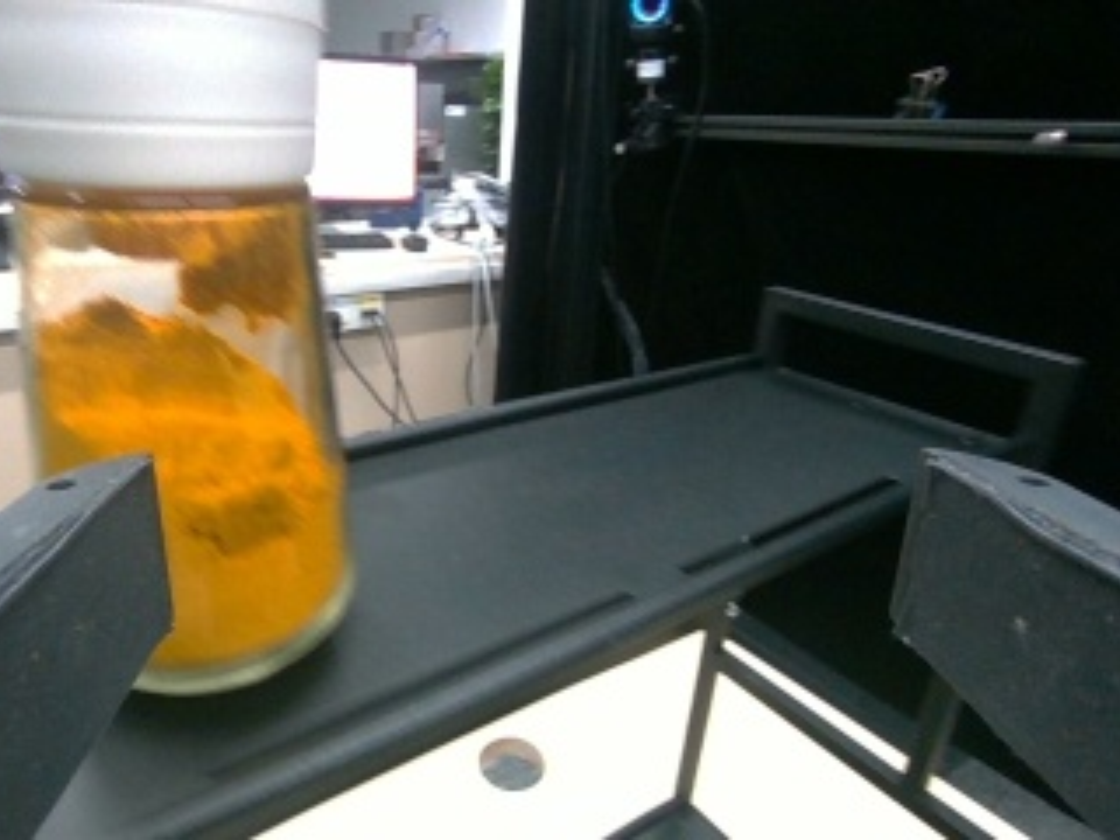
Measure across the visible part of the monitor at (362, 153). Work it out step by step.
True size ≈ 36.2 cm
Edges: (362, 61), (362, 215)
Size in pixels = 215 - 61 = 154 px
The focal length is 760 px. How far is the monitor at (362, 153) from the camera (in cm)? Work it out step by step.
Depth = focal length × true size / size in pixels = 760 × 36.2 / 154 = 178.6 cm
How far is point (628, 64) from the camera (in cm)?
127.6
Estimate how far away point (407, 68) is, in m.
1.865
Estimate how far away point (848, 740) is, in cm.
57.1
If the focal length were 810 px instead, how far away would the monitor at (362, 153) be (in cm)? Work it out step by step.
Depth = focal length × true size / size in pixels = 810 × 36.2 / 154 = 190.4 cm
